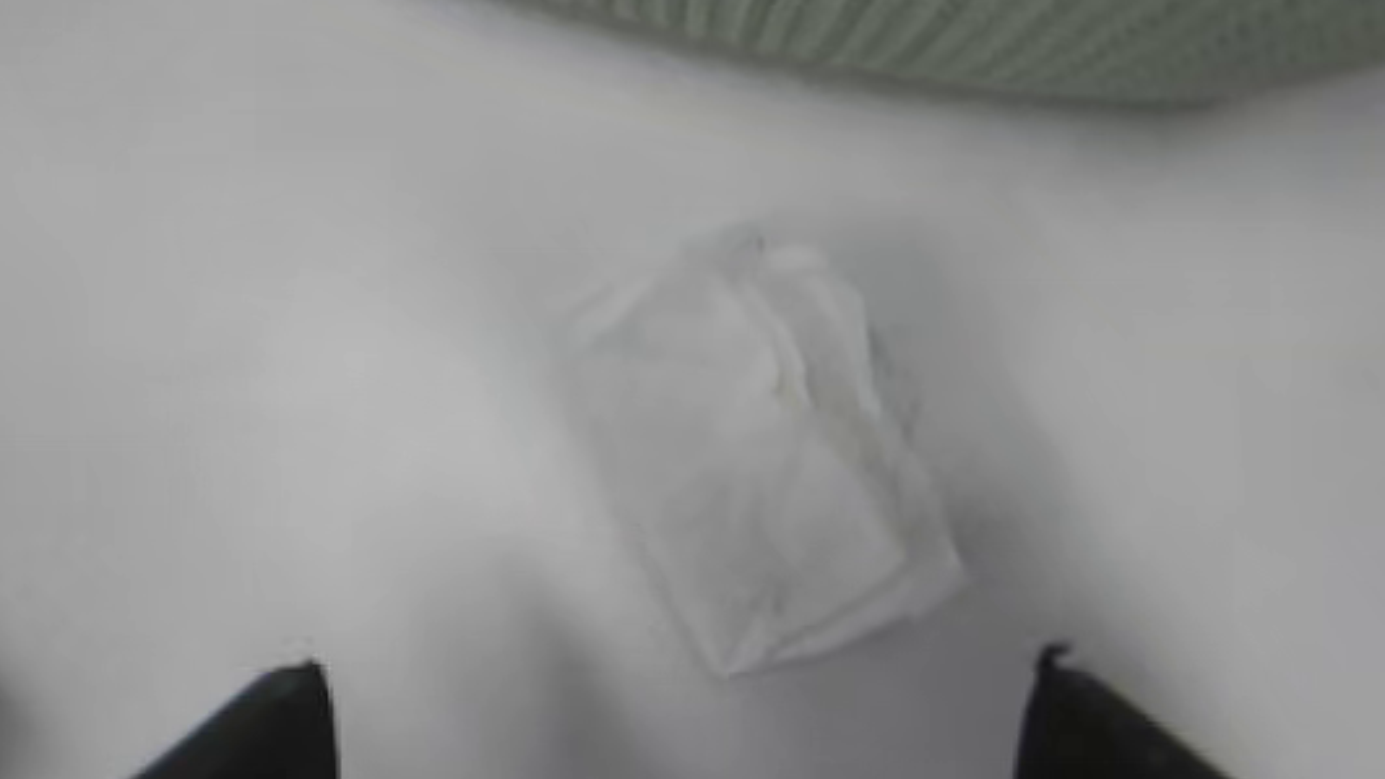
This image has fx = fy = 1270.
Width-wise, the wad comes in at 0.052 m.
The camera is separated from the wad by 0.195 m.
